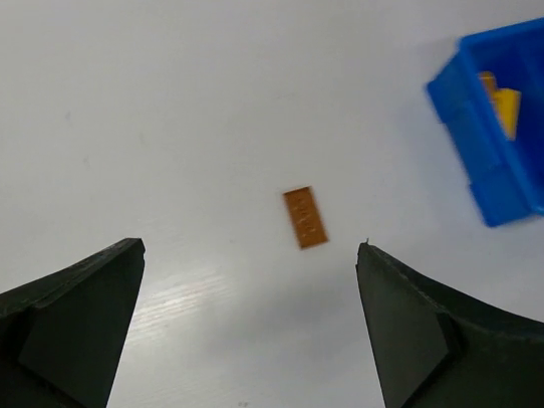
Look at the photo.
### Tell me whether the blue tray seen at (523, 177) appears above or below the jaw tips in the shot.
above

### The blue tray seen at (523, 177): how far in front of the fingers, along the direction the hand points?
17.7 cm

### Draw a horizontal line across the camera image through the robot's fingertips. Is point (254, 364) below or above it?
below

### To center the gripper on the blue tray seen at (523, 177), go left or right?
right

